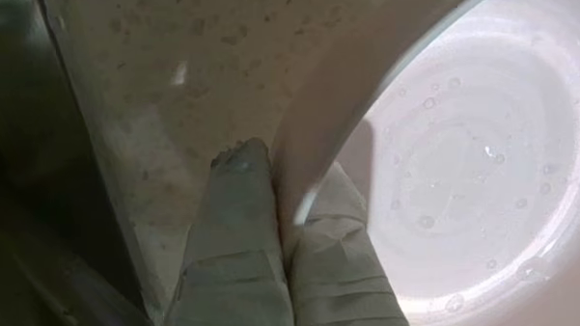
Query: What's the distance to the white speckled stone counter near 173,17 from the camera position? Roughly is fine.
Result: It's about 0.16 m away.
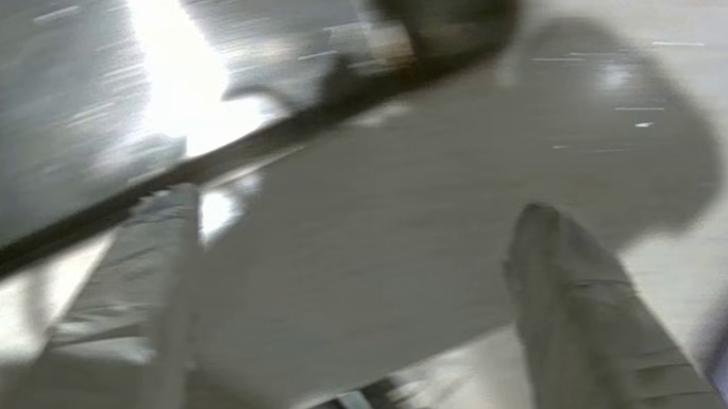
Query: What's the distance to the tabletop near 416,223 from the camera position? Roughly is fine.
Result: It's about 0.28 m away.
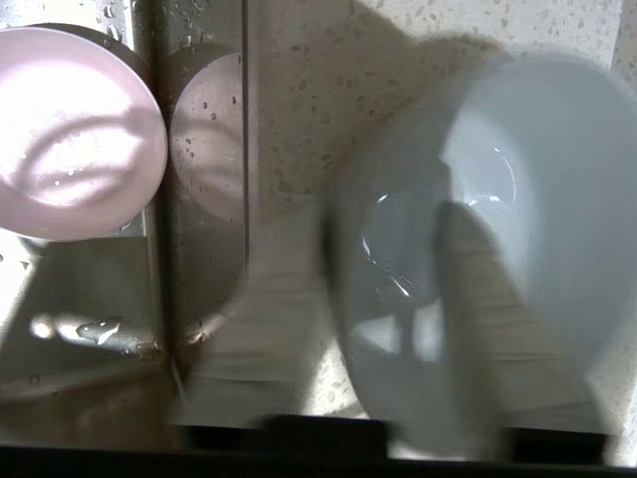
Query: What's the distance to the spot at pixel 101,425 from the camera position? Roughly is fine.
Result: It's about 0.33 m away.
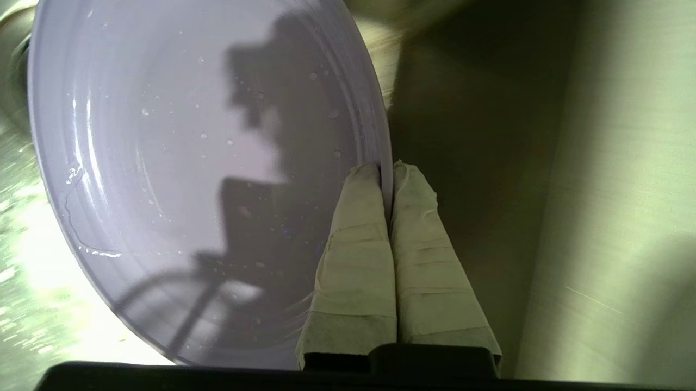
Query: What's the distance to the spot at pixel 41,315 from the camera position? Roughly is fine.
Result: It's about 0.26 m away.
